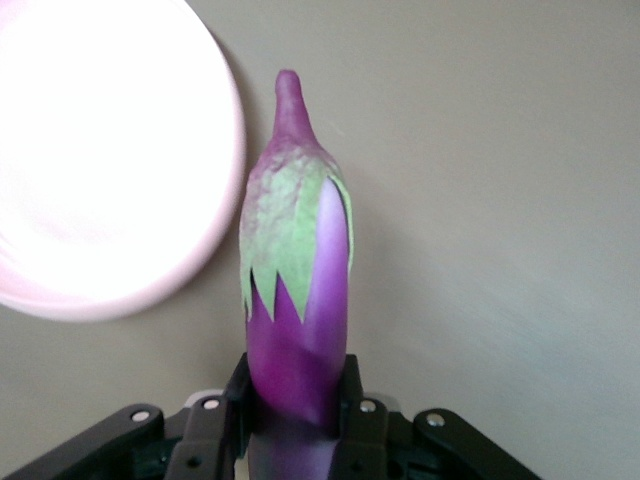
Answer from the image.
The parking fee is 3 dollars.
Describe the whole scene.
A black gripper holds a purple eggplant, probably a toy, with a green cap and a purple stem. Behind it is a plain grey surface, with a bright, round pinkish-white plate partly in view at the upper left.

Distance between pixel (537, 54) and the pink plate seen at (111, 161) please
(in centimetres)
approx. 25.6 centimetres

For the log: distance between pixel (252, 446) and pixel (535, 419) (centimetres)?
approx. 19.7 centimetres

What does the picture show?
A purple eggplant is held upright between two black gripper jaws, near a pale round plate on a grey surface.

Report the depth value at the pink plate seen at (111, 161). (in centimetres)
approx. 22.7 centimetres

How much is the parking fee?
The parking fee is 3 dollars.

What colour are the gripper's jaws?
Black

